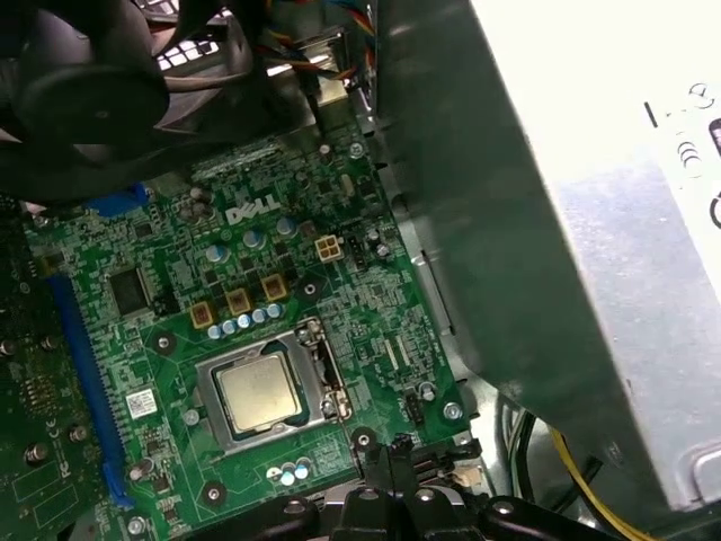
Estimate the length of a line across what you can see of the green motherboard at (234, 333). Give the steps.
Actual span ~ 16.0 cm
Edge pixels: (101, 378), (415, 273)
Span in pixels = sqrt((415 - 101)**2 + (378 - 273)**2) = 331 px
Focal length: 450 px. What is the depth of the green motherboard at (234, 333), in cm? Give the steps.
Distance = focal length * actual span / span in pixels = 450 * 16.0 / 331 = 21.8 cm
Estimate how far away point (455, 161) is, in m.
0.117
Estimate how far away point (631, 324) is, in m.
0.070
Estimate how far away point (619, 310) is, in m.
0.071
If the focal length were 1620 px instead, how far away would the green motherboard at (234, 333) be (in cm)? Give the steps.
Distance = focal length * actual span / span in pixels = 1620 * 16.0 / 331 = 78.3 cm
